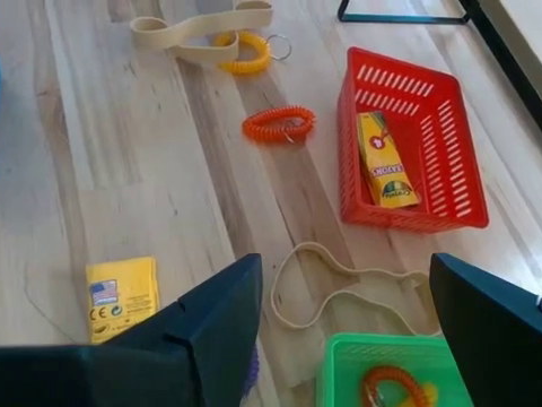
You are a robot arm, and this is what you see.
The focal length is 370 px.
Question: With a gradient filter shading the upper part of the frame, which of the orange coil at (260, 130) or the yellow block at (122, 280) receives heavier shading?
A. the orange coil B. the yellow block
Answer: A

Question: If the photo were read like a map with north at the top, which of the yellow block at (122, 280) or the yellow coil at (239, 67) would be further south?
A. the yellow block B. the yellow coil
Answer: A

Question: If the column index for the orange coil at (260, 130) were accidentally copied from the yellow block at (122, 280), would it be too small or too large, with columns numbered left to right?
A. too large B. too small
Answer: B

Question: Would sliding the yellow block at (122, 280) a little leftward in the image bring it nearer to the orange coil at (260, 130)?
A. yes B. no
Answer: B

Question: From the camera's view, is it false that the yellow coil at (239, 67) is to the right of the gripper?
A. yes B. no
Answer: A

